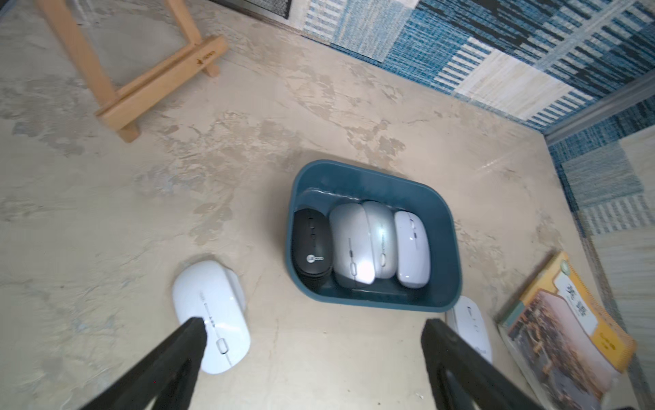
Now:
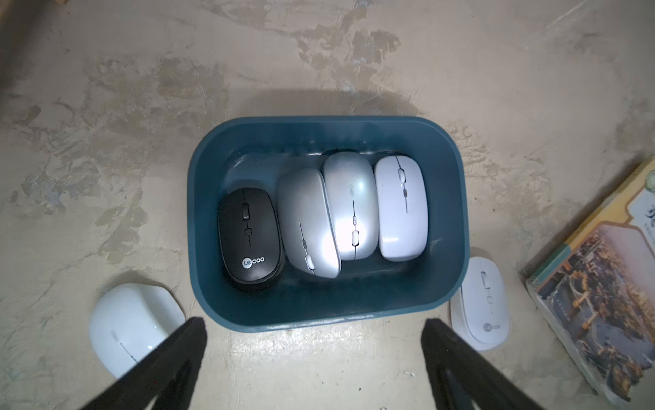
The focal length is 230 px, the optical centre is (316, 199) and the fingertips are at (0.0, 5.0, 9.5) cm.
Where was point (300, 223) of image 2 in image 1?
[349, 238]
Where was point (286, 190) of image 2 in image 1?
[338, 216]
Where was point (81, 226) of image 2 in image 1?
[182, 211]
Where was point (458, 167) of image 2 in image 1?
[451, 225]
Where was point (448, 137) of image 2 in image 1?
[445, 203]
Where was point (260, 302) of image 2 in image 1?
[314, 292]
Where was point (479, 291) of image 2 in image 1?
[468, 321]
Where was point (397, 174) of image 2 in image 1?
[409, 222]
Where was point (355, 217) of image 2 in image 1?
[384, 244]
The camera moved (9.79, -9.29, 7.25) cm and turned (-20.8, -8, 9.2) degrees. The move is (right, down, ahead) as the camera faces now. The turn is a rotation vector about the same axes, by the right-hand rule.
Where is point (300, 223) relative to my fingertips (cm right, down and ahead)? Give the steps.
In image 1: (349, 238)
Lens distortion: small
Without the rotation = (349, 238) rotated by (20.8, 8, -9.2) degrees = (383, 145)
Shift in x = 383 − 300 = 83 px
Pixels from centre = 383 − 316 = 67 px
Depth = (focal length × move right − pixels from centre × move ahead) / shift = (230 × 9.79 − 67 × 7.25) / 83 = (2251.7 − 485.75) / 83 = 1765.95 / 83 = 21.3 cm
Right of the camera = (x − centre x) × depth / focal length = (300 − 316) × 21.3 / 230 = -1.5 cm
Down from the camera = (y − centre y) × depth / focal length = (223 − 199) × 21.3 / 230 = 2.2 cm
Offset = (right, down, depth) − fingertips = (-1.5, 2.2, 21.3) − (0.0, 5.0, 9.5) = (-1.5, -2.8, 11.8) cm
Between the fingers? no
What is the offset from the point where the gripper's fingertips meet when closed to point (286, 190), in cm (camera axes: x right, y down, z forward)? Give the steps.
In image 1: (338, 216)
Lens distortion: small
Without the rotation = (338, 216) rotated by (20.8, 8, -9.2) degrees = (369, 123)
Shift in x = 369 − 286 = 83 px
Pixels from centre = 369 − 316 = 53 px
Depth = (focal length × move right − pixels from centre × move ahead) / shift = (230 × 9.79 − 53 × 7.25) / 83 = (2251.7 − 384.25) / 83 = 1867.45 / 83 = 22.5 cm
Right of the camera = (x − centre x) × depth / focal length = (286 − 316) × 22.5 / 230 = -2.9 cm
Down from the camera = (y − centre y) × depth / focal length = (190 − 199) × 22.5 / 230 = -0.9 cm
Offset = (right, down, depth) − fingertips = (-2.9, -0.9, 22.5) − (0.0, 5.0, 9.5) = (-2.9, -5.9, 13.0) cm
Between the fingers? no
